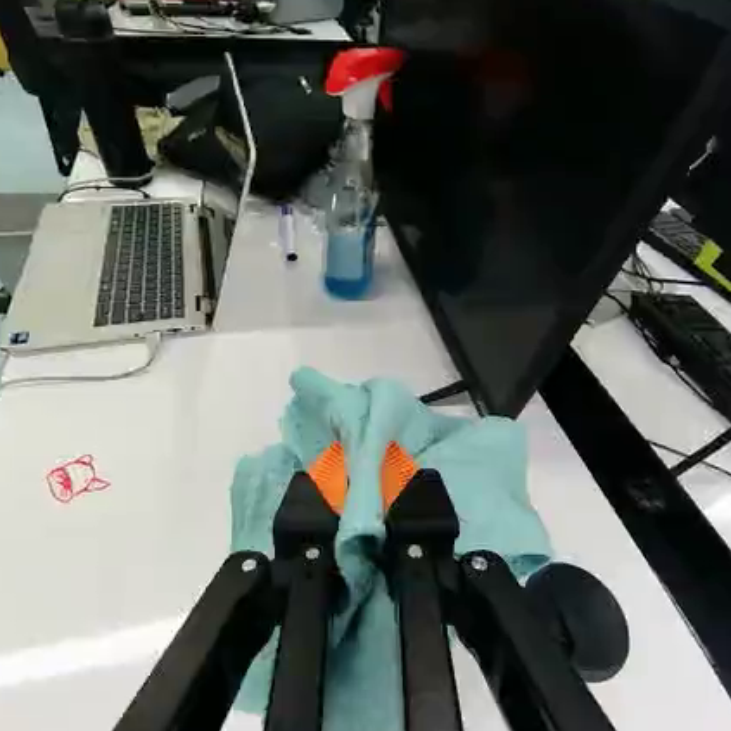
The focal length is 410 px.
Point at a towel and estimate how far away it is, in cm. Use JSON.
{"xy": [479, 457], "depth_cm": 18.8}
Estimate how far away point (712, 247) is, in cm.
54.7
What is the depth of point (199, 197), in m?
0.707
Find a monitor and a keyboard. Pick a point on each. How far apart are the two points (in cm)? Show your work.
Monitor: pixel (564, 85), depth ~ 26.1 cm
Keyboard: pixel (142, 258), depth ~ 57.2 cm
Gap across the image ~ 43.2 cm
Depth gap = 57.2 - 26.1 = 31.1 cm
Total distance = sqrt(gap across the image**2 + depth gap**2) = sqrt(43.2**2 + 31.1**2) = 53.2 cm
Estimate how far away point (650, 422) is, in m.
0.487
